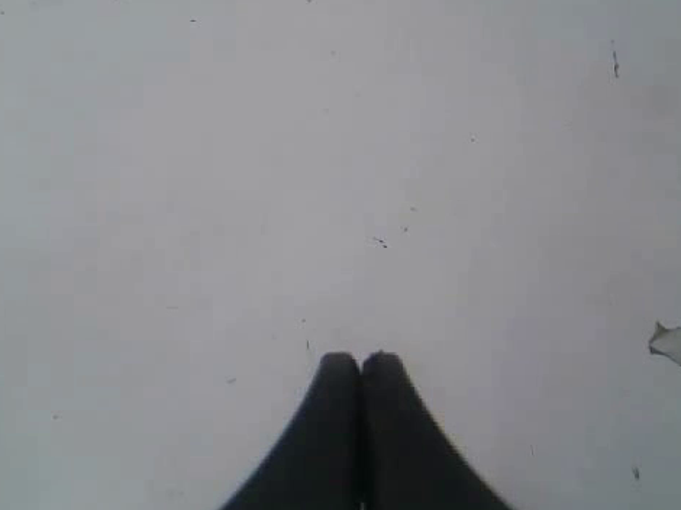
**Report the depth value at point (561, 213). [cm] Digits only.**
37.0

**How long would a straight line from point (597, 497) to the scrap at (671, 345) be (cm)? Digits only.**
8.7

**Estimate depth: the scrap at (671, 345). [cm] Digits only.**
32.4

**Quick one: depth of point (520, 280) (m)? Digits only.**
0.339

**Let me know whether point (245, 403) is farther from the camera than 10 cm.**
yes

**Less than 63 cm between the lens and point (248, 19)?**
yes

